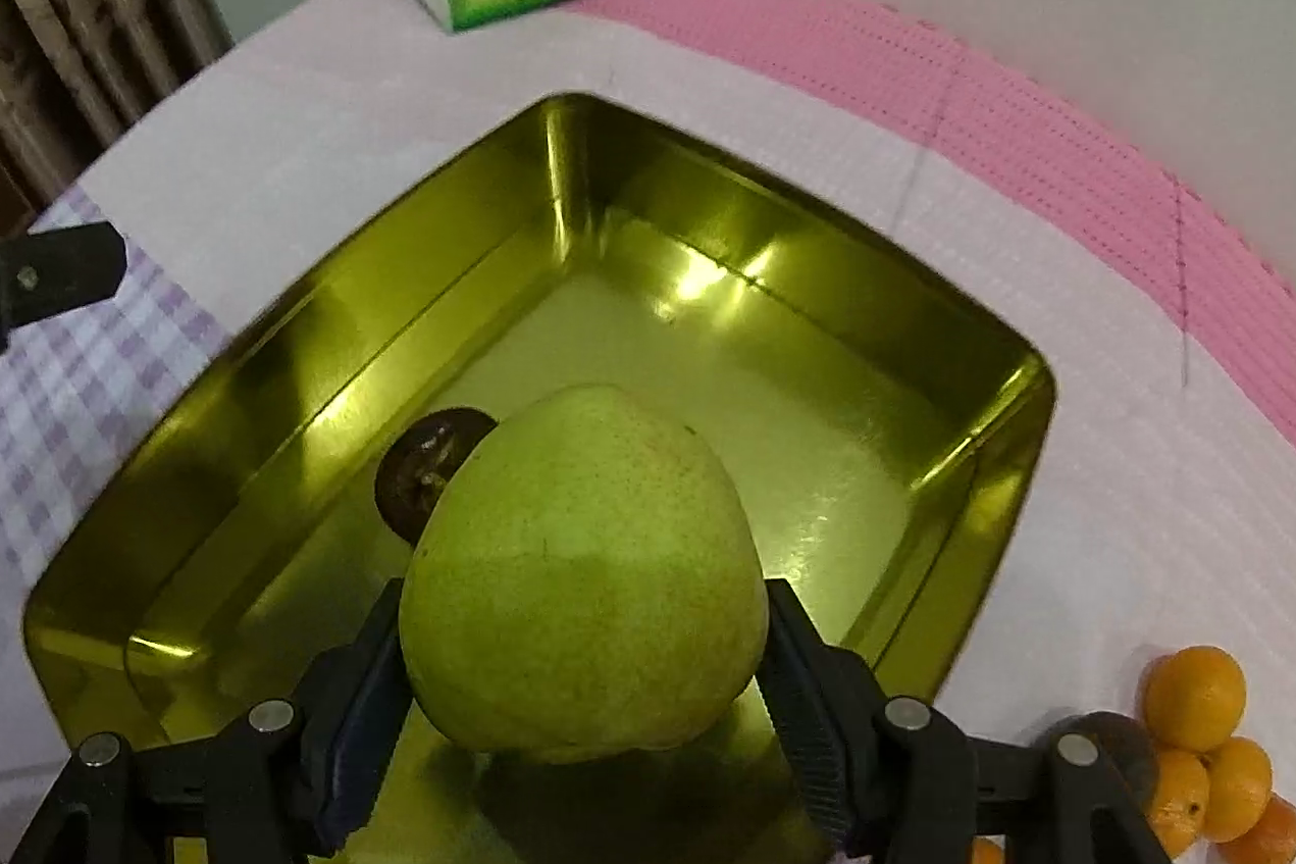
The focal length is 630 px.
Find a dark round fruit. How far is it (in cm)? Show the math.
Position in the image: (414, 467)
Endpoints: (385, 523), (461, 407)
Size in pixels = √((461 - 385)² + (523 - 407)²) = 139 px
Real size ≈ 3.6 cm
Depth = focal length × real size / size in pixels = 630 × 3.6 / 139 = 16.3 cm
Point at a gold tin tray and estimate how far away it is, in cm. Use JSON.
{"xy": [980, 493], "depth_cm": 14.9}
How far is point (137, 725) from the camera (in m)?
0.137
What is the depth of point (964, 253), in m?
0.209
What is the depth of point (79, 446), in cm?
19.1
